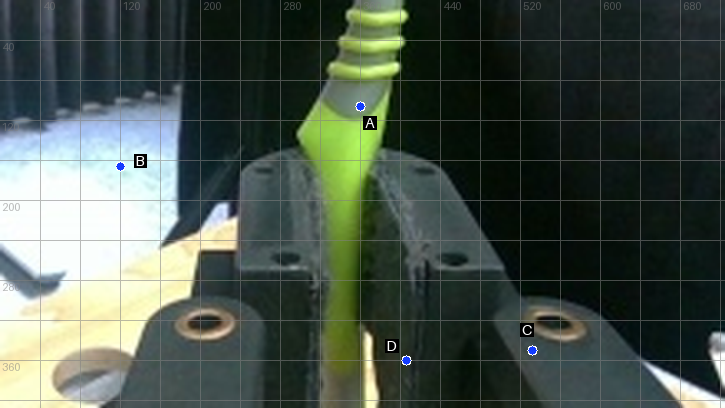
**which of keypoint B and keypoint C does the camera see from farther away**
Keypoint B.

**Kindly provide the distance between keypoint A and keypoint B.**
211.8 cm.

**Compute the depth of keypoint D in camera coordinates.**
8.3 cm.

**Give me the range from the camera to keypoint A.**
10.2 cm.

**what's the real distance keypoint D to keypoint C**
1.6 cm.

